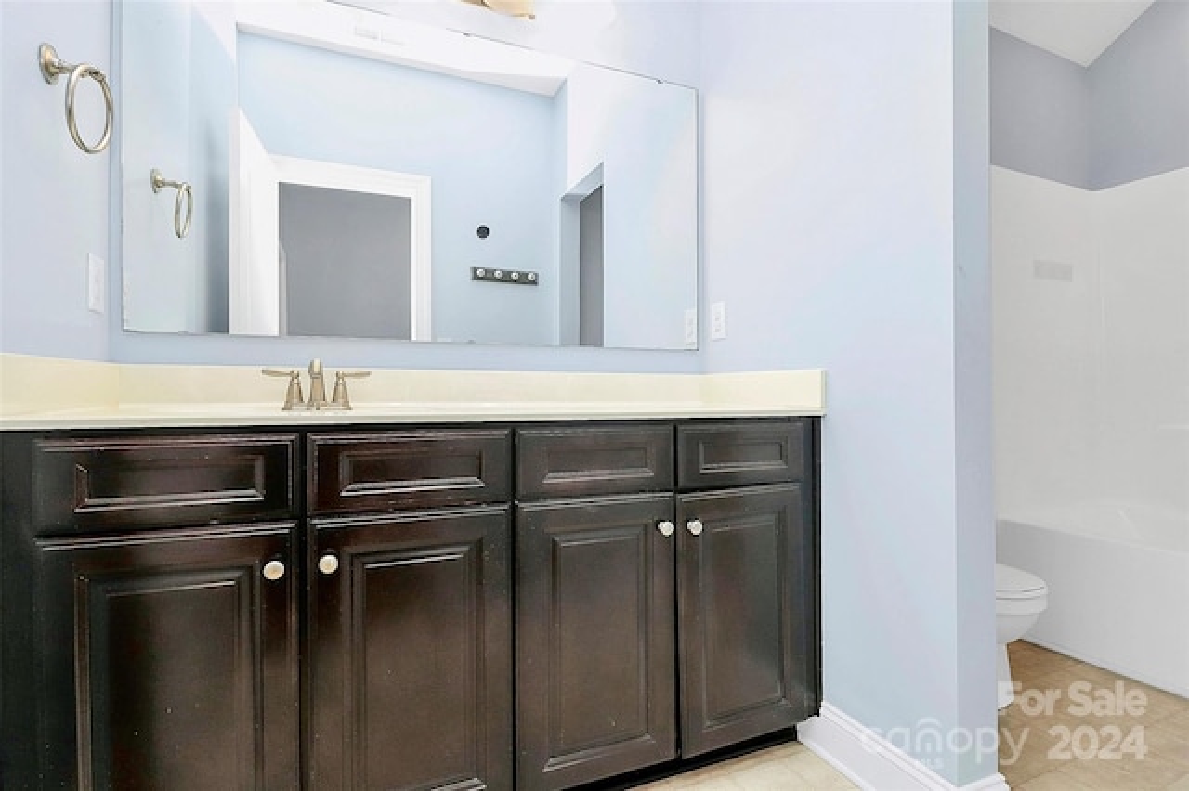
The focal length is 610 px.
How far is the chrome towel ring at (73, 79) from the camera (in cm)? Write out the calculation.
Edge pixels: (44, 43), (96, 154)
Actual size ~ 22.4 cm
Apparent size = sqrt((96 - 44)**2 + (154 - 43)**2) = 123 px
Depth = focal length * actual size / apparent size = 610 * 22.4 / 123 = 111.1 cm
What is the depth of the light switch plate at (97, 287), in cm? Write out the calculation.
Edge pixels: (96, 254), (96, 313)
Actual size ~ 13.4 cm
Apparent size = 313 - 254 = 59 px
Depth = focal length * actual size / apparent size = 610 * 13.4 / 59 = 138.5 cm
